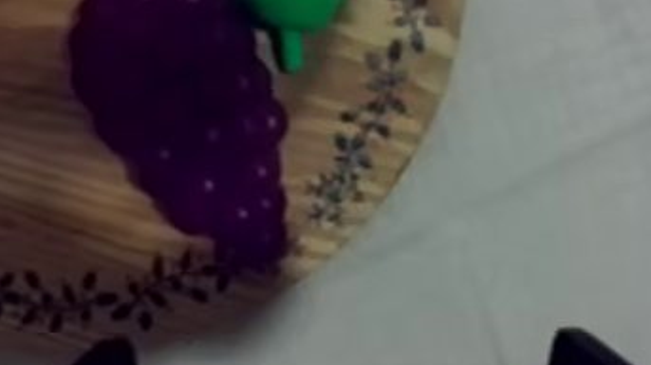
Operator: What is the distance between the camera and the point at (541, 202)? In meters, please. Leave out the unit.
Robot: 0.329
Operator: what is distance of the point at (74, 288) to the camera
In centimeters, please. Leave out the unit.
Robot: 28.0
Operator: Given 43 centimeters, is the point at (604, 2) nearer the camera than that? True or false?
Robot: True.
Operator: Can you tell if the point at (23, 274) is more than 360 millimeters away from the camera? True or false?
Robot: False.
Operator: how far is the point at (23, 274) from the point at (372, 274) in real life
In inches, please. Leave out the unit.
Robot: 5.8
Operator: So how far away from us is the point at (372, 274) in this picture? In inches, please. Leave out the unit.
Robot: 12.4
